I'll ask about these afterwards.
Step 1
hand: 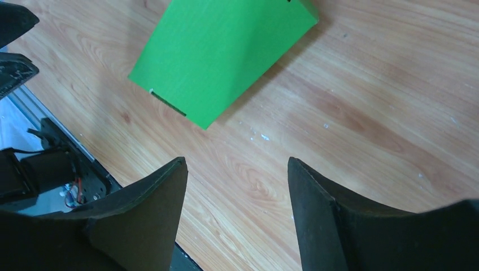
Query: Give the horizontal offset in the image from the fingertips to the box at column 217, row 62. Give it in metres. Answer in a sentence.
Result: To line the gripper up with the box at column 217, row 62, it needs to move 0.009 metres to the left.
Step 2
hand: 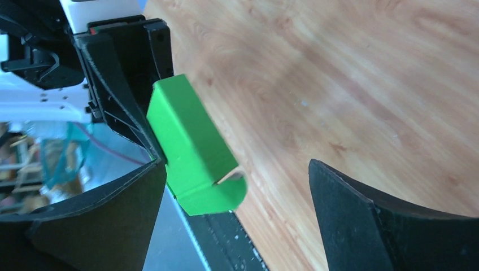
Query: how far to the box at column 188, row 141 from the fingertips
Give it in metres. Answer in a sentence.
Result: The gap from the gripper tips to the box at column 188, row 141 is around 0.033 metres.
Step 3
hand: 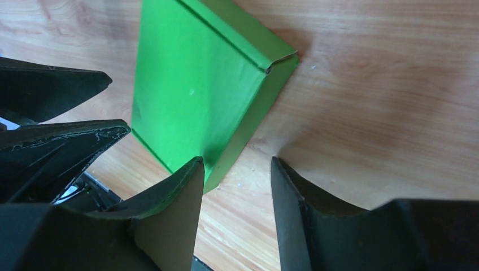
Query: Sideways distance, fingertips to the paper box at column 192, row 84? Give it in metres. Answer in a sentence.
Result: To be in line with the paper box at column 192, row 84, the fingertips should slide 0.017 metres to the left.
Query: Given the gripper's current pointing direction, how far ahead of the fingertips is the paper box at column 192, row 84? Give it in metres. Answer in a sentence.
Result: Only counting the approach direction, the paper box at column 192, row 84 is forward of the fingertip plane by 0.020 metres.
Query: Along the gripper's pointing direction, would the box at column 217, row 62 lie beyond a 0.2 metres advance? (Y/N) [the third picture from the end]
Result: N
